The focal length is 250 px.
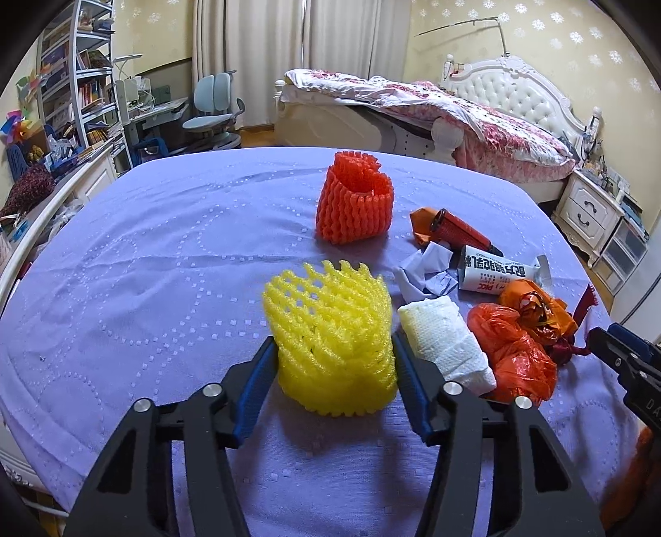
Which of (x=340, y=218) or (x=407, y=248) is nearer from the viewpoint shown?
(x=340, y=218)

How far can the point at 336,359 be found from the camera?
93 mm

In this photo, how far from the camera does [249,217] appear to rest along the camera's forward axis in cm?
22.9

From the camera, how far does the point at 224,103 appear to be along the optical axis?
1714mm

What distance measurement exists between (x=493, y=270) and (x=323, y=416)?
0.155 metres

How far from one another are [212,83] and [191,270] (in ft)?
7.848

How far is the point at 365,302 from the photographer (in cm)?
11.1

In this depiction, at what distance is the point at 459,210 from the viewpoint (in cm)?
26.3

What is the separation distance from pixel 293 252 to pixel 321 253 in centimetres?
2.2

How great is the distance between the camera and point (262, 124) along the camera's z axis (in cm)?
235.0

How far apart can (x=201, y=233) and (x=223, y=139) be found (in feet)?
7.628

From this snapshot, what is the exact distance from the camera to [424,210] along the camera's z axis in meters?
0.204

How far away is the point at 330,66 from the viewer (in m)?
2.087

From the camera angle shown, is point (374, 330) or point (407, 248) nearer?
point (374, 330)

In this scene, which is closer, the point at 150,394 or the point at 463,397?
the point at 463,397

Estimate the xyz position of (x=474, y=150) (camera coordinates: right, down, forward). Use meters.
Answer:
(0.440, -0.396, 0.623)

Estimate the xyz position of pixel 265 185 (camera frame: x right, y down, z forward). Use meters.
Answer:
(-0.078, -0.109, 0.276)

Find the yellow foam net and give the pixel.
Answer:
(330, 338)
